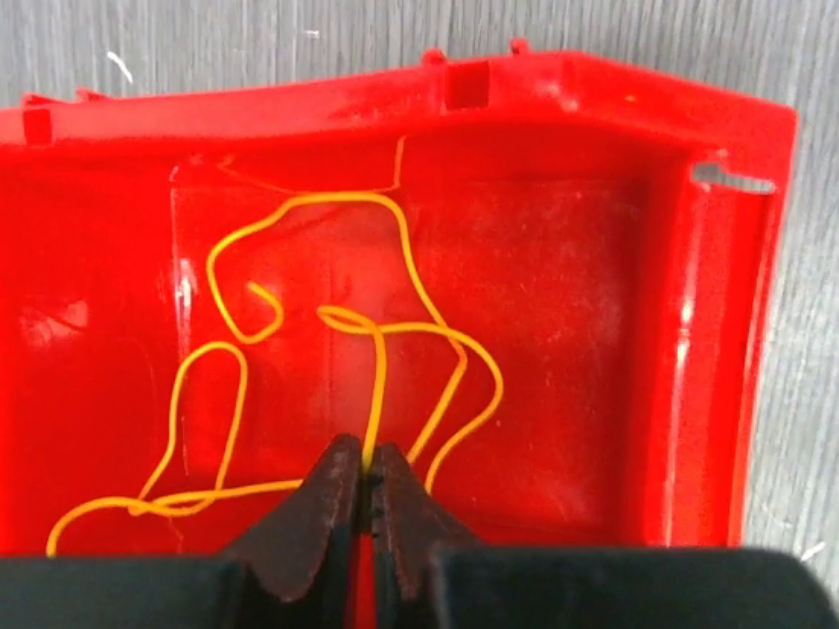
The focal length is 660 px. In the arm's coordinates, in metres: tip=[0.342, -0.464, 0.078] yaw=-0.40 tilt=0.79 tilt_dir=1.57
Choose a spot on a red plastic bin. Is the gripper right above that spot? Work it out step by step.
Red plastic bin: pixel (733, 306)
Going straight down, the gripper lands at: (422, 407)
Error right in the picture ≈ 0.074 m
Error up in the picture ≈ 0.032 m
Picture right, in the arm's axes = (cos(yaw), sin(yaw)) = (cos(-0.40), sin(-0.40)) = (0.921, -0.389)
Picture up, in the arm's axes = (-sin(yaw), cos(yaw)) = (0.389, 0.921)
Move = error right * picture right + error up * picture up = 0.074 * (0.921, -0.389) + 0.032 * (0.389, 0.921) = (0.081, 0.001) m
New position = tip + move = (0.342, -0.464) + (0.081, 0.001) = (0.423, -0.463) m
Distance to move = sqrt(0.081^2 + 0.001^2) = 0.081 m
Lined up (within 0.02 m)? 0.081 >= 0.02, so no
